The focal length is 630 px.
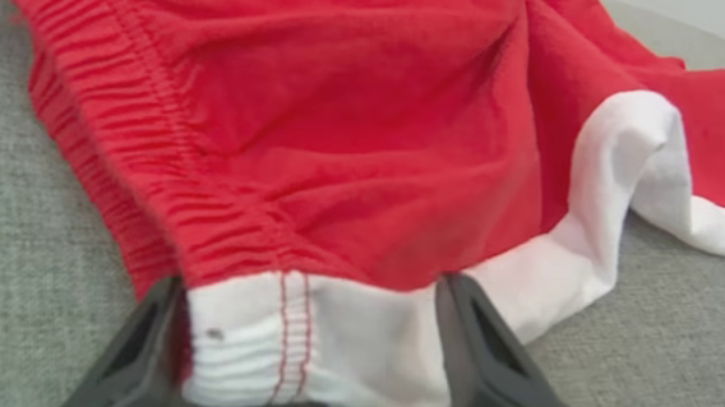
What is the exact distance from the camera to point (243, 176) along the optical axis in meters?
0.11

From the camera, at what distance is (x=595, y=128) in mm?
158

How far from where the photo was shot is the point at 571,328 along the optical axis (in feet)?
0.51

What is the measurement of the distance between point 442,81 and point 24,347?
0.10 meters

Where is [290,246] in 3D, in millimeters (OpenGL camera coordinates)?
(-12, -7, -100)

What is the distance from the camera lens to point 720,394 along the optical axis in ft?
0.56

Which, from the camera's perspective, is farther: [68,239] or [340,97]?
[340,97]

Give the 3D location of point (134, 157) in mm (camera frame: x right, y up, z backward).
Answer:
(-39, 8, -103)

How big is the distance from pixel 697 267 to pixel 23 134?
19.9cm

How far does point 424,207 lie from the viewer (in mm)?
119

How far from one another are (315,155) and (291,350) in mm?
41

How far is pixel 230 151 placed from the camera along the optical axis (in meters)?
0.11

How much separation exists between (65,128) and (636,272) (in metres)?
0.16

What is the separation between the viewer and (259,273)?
0.307 feet

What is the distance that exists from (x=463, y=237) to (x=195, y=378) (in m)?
0.06

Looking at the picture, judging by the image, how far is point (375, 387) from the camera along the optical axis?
0.10 metres

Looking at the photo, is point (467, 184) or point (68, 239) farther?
point (467, 184)

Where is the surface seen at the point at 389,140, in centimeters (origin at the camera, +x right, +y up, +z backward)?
(0.5, 1.3, -13.5)

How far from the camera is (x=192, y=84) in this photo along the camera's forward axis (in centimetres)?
11.2

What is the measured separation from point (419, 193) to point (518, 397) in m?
0.05
